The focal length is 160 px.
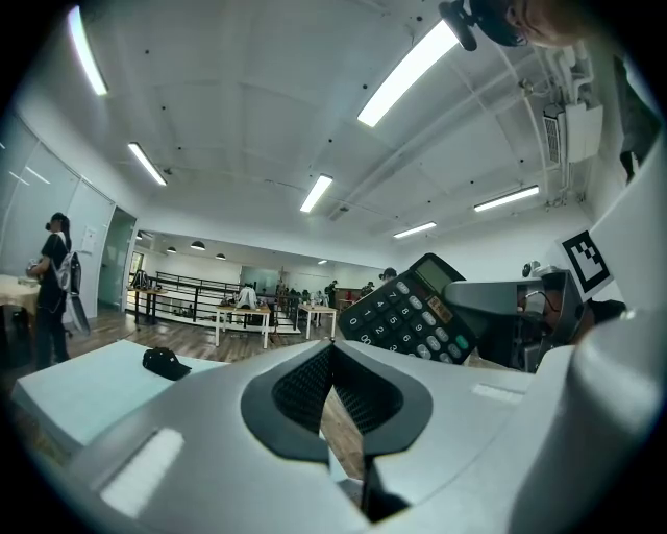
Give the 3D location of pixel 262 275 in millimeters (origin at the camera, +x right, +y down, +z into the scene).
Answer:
(-3294, 467, 6881)

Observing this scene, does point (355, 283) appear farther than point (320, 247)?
Yes

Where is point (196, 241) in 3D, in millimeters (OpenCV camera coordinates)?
(-4564, -810, 4243)

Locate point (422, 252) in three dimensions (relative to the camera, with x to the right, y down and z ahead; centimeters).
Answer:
(294.5, -42.6, 480.5)

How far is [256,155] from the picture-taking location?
252.0cm

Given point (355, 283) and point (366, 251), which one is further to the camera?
point (355, 283)

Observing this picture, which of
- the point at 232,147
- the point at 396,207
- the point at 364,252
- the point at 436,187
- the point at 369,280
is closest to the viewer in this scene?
the point at 232,147

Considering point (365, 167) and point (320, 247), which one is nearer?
point (365, 167)

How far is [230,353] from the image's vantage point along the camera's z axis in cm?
215.2

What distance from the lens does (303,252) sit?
4235 millimetres

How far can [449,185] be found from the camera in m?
2.57

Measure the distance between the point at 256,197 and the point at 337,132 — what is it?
8.973 feet

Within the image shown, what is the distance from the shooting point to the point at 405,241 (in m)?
5.37

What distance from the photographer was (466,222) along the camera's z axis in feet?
10.99

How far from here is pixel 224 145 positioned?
2166mm

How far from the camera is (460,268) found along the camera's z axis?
3.74 metres

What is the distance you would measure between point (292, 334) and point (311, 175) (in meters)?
3.78

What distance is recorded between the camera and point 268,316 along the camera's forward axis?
8.893 feet

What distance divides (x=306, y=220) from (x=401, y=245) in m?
3.54

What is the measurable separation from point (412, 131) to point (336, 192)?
214.3 cm

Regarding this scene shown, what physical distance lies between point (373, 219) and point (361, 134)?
105.69 inches

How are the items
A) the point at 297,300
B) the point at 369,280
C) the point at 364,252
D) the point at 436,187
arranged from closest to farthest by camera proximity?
the point at 436,187
the point at 297,300
the point at 364,252
the point at 369,280

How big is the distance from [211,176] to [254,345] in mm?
3994
